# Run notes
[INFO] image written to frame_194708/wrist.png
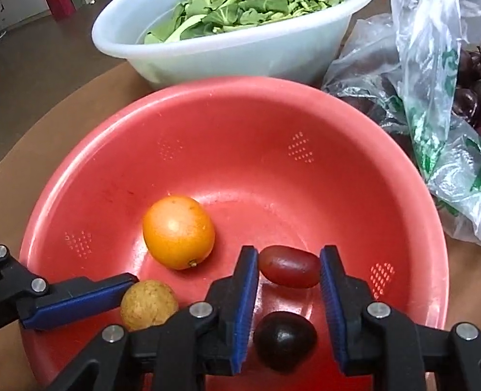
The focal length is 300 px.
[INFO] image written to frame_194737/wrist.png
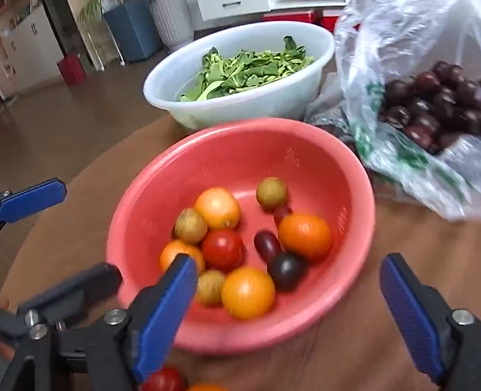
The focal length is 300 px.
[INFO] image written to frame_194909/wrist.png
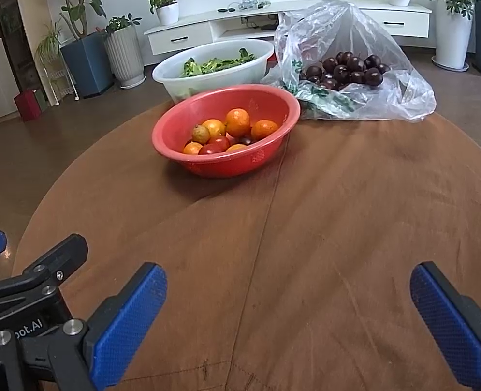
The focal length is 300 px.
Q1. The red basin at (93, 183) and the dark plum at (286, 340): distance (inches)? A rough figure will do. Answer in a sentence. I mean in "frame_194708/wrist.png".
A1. They're about 5 inches apart.

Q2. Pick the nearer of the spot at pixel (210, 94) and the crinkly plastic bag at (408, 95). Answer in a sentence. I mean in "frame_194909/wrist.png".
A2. That's the crinkly plastic bag at (408, 95).

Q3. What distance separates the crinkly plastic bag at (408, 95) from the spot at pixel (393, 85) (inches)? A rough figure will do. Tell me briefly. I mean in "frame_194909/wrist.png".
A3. Around 3 inches.

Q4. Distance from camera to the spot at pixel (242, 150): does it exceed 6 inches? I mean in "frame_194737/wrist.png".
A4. yes

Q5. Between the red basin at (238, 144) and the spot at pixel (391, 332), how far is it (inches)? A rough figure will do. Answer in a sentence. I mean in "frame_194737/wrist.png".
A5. That's roughly 8 inches.

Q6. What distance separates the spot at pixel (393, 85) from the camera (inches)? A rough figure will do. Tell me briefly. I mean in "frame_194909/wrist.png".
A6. Around 15 inches.

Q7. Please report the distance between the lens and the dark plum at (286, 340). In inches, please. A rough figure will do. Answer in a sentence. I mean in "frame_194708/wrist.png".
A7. It's 5 inches away.

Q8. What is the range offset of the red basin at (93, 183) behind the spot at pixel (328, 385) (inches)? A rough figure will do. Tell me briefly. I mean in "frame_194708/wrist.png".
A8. Approximately 2 inches.

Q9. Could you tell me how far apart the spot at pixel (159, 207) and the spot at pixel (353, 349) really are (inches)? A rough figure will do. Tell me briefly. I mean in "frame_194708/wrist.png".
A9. Close to 4 inches.

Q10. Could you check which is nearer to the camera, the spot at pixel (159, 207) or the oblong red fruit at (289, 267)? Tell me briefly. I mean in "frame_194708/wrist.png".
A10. The oblong red fruit at (289, 267).

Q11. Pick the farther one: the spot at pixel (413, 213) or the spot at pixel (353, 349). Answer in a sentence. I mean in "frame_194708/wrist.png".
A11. The spot at pixel (413, 213) is deeper.

